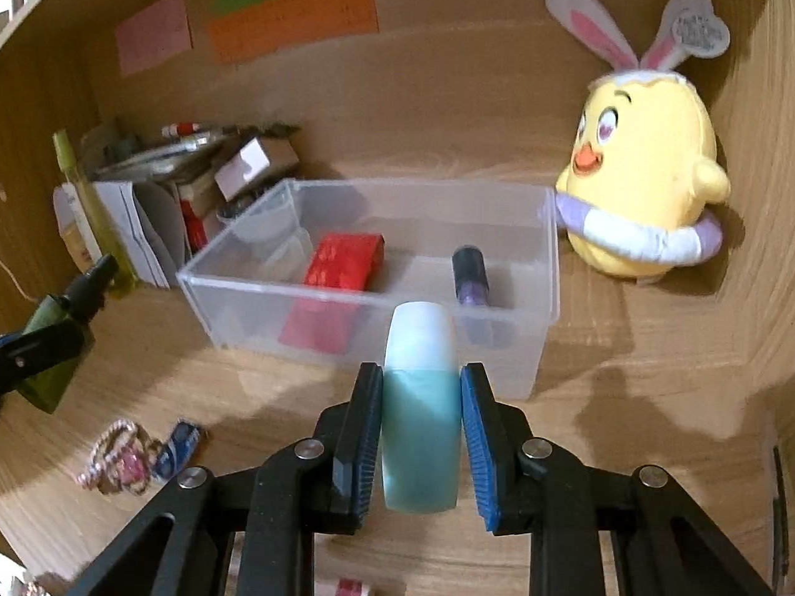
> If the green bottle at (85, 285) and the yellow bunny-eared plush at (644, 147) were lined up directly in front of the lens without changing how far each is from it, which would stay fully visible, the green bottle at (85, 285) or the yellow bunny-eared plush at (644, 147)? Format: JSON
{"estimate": "the green bottle"}
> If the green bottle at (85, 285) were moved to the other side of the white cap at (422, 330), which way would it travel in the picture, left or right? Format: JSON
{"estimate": "right"}
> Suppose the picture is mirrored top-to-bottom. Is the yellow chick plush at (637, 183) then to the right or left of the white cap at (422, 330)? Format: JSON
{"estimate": "right"}
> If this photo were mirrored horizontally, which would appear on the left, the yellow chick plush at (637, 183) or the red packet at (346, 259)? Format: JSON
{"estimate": "the yellow chick plush"}
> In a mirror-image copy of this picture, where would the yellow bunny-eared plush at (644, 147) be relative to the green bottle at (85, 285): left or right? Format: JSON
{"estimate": "left"}
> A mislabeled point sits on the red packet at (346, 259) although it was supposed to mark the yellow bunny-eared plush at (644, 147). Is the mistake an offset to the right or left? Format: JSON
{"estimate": "left"}
